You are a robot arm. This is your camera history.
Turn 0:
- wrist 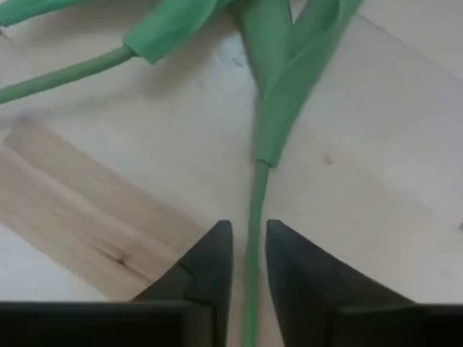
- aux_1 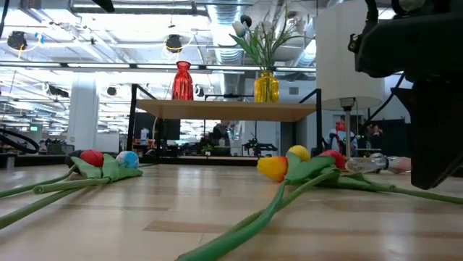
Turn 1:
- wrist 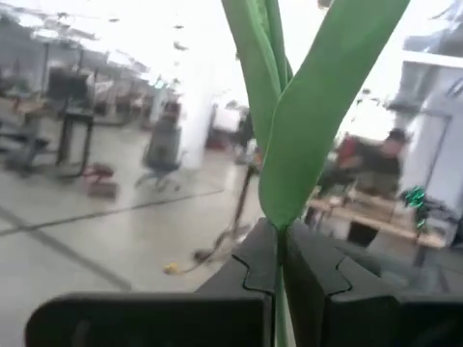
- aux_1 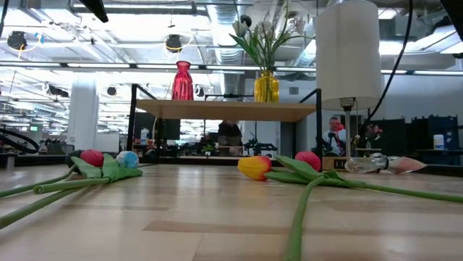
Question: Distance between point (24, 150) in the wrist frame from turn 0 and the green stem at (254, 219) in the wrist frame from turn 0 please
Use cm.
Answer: Best guess: 8.5 centimeters.

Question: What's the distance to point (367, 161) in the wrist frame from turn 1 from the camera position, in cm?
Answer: Estimated at 329.8 centimeters.

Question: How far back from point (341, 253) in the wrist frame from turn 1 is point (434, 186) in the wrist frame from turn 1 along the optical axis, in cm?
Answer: Close to 331.7 centimeters.

